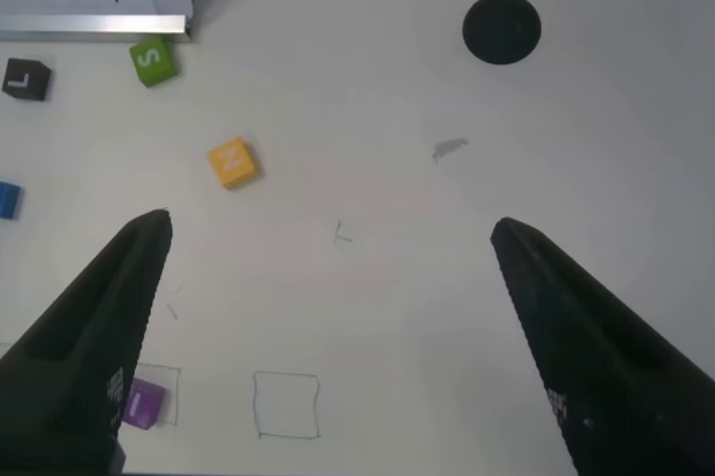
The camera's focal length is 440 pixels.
Question: Looking from the camera, should the label 'the block at 26,75 is on the right of the drawn square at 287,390' be rejected?
Answer: yes

Question: To crop this photo so the drawn square is cut out but the block at 26,75 stays in, which side should be trimmed: left or right?
Answer: right

